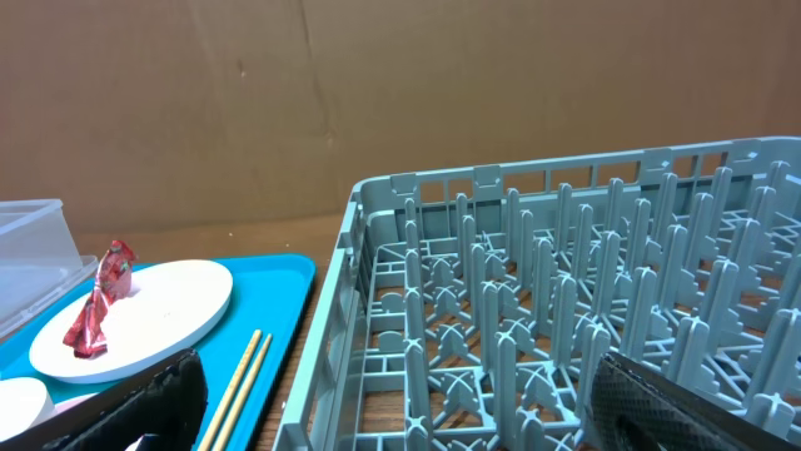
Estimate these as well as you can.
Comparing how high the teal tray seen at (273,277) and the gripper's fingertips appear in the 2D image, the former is higher.
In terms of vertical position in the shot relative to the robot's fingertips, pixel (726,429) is further down.
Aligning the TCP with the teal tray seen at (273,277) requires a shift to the left.
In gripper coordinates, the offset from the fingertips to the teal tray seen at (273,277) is 15.1 cm left, 19.1 cm down and 34.6 cm forward.
